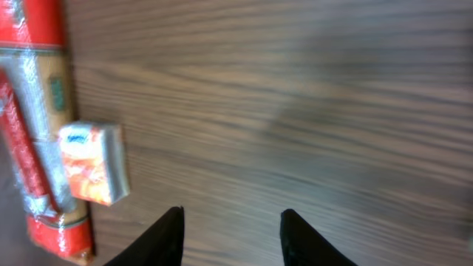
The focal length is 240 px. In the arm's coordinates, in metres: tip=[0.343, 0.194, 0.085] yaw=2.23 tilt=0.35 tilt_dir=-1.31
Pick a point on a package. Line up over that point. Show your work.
Package: pixel (91, 143)
Going straight down, the gripper lands at: (274, 145)
Gap right in the image ≈ -0.157 m
Gap up in the image ≈ -0.010 m
Image right, in the arm's axes = (cos(yaw), sin(yaw)) = (cos(2.23), sin(2.23)) = (-0.612, 0.790)
Image up, in the arm's axes = (-sin(yaw), cos(yaw)) = (-0.790, -0.612)
Move = gap right × image right + gap up × image up = -0.157 × (-0.612, 0.790) + (-0.010) × (-0.790, -0.612) = (0.104, -0.118) m
Target = tip + move = (0.343, 0.194) + (0.104, -0.118) = (0.447, 0.076) m
Length of the move = √(0.104² + (-0.118)²) = 0.157 m
Lined up already (within 0.02 m)? 0.157 ≥ 0.02, so no
